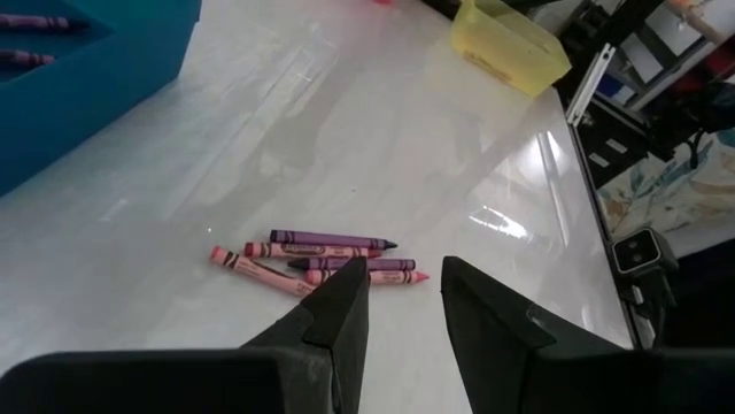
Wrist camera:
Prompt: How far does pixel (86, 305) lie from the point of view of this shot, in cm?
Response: 16.9 cm.

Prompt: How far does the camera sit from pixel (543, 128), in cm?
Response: 57.2 cm.

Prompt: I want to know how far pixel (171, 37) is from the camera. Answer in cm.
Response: 23.9 cm.

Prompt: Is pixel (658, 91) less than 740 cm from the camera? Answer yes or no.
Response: Yes.

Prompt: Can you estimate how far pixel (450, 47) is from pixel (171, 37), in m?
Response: 0.462 m.

